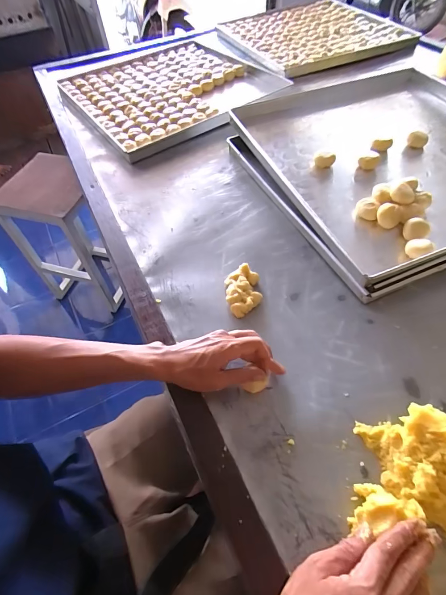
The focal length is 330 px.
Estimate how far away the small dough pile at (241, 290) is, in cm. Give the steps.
Edge pixels: (243, 262), (243, 317)
Real size ~ 8.6 cm
Size in pixels = 317 - 262 = 55 px
Depth = focal length * real size / size in pixels = 330 * 8.6 / 55 = 51.6 cm
